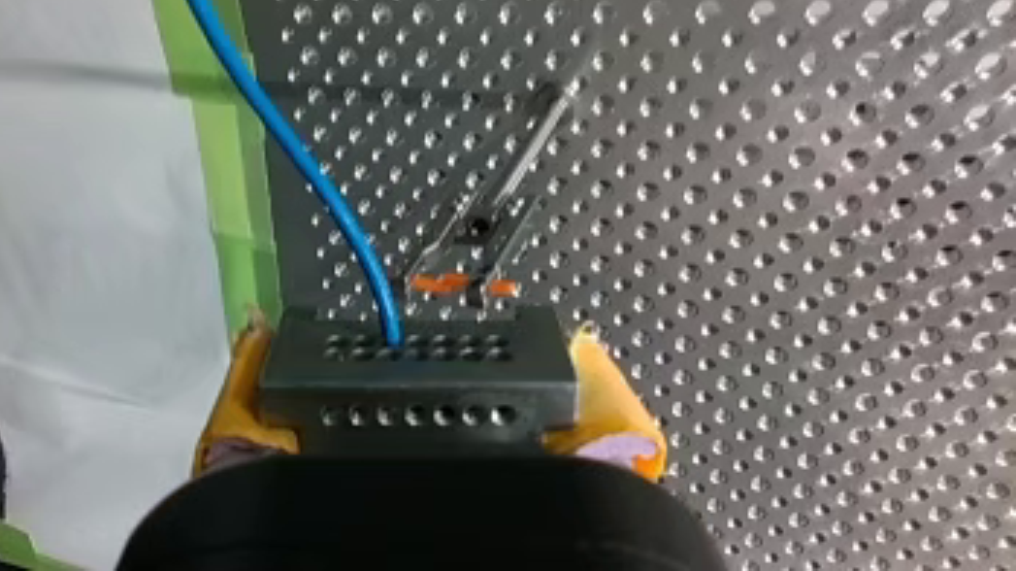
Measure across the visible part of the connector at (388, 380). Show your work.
True size ≈ 4.1 cm
Edge pixels: (260, 380), (574, 380)
Size in the image = 574 - 260 = 314 px
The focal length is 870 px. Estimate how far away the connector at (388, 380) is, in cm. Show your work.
Distance = focal length × true size / size in the image = 870 × 4.1 / 314 = 11.4 cm
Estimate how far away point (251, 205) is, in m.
0.48
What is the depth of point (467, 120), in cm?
40.9
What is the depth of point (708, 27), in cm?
35.1
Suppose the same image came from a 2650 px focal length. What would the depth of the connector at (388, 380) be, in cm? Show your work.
Distance = focal length × true size / size in the image = 2650 × 4.1 / 314 = 34.6 cm
